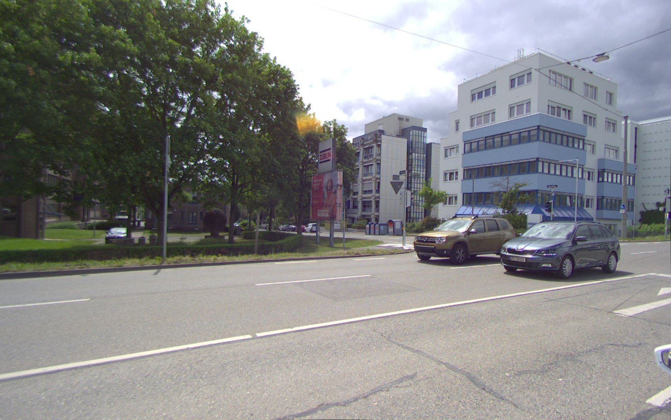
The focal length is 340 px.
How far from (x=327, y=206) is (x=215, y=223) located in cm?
1287

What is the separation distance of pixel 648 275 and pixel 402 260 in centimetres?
661

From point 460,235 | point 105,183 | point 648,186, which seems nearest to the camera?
point 460,235

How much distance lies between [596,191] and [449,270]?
2023 inches

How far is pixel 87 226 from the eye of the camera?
4420cm

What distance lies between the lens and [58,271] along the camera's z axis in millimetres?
8441

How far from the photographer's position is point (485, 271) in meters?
9.60

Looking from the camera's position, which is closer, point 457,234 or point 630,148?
point 457,234

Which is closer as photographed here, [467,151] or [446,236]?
[446,236]

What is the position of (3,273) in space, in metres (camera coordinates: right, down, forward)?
(-7.69, 1.34, 7.92)

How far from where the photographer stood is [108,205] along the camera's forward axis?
14.8 metres

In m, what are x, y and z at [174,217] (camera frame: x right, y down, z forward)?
(-22.72, 0.64, 47.76)

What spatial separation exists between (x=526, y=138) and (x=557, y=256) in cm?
3835

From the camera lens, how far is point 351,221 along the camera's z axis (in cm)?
6702

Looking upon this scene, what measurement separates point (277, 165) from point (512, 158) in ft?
110

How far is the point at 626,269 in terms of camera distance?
33.3 feet

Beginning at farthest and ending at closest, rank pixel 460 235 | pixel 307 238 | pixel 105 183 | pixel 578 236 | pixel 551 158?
pixel 551 158, pixel 307 238, pixel 105 183, pixel 460 235, pixel 578 236

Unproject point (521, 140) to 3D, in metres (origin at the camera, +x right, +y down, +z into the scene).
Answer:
(22.66, -8.61, 42.59)

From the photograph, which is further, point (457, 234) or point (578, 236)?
point (457, 234)

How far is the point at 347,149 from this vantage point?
30883mm

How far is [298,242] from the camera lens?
22.2 metres

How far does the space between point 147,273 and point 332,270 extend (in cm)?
461

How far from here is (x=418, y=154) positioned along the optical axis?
71.8m
